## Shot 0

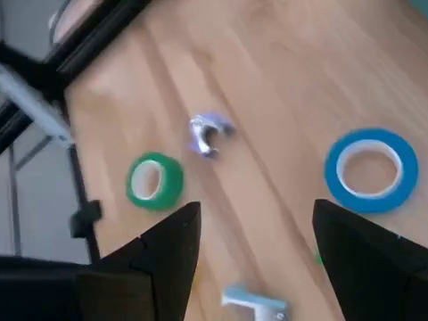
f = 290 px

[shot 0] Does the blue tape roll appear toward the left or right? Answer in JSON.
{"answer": "right"}
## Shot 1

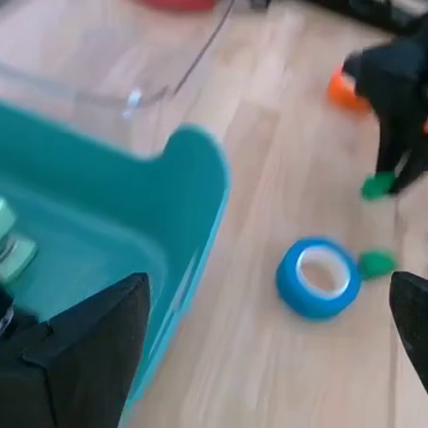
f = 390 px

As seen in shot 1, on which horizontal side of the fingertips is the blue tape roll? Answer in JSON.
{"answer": "right"}
